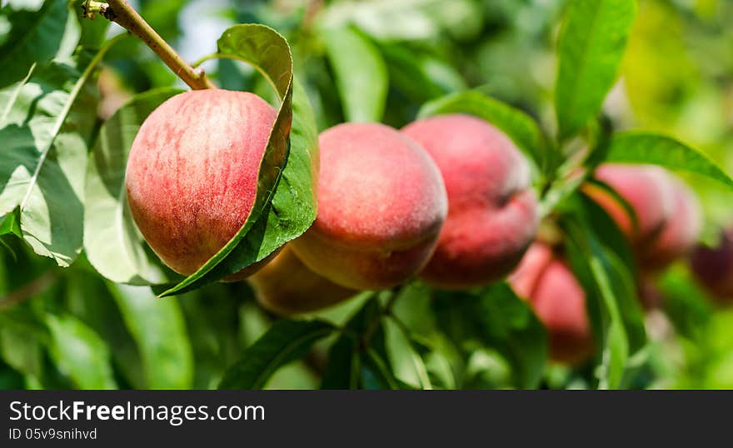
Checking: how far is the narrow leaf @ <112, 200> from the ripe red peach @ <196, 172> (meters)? 0.078
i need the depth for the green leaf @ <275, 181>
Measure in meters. 0.408
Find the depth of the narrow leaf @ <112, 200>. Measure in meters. 0.479
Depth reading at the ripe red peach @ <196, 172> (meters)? 0.416
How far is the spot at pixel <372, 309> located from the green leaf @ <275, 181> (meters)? 0.187
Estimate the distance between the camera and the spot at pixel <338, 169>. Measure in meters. 0.468
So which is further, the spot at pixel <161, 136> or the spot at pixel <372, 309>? spot at pixel <372, 309>
